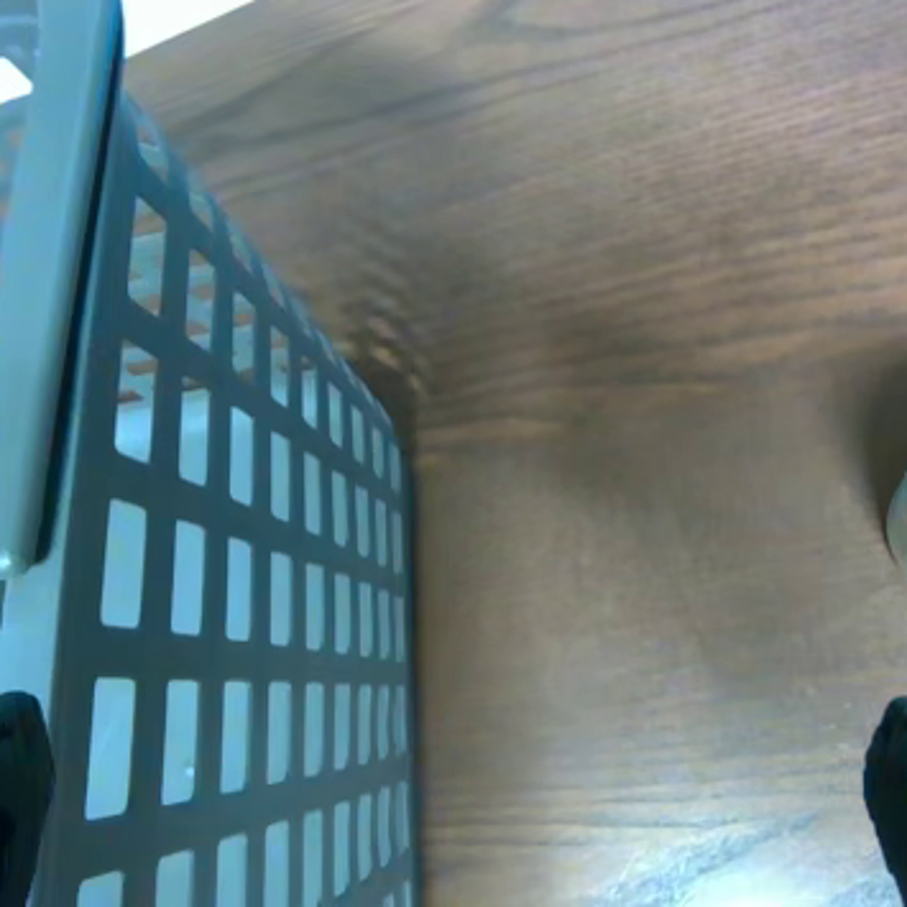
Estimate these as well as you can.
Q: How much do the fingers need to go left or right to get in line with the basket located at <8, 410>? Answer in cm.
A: Maybe 7.0 cm to the left.
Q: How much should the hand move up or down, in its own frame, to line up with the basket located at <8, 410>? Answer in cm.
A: Go 2.1 cm up.
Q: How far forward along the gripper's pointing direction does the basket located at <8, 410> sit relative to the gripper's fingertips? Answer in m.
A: Looks like 0.048 m.
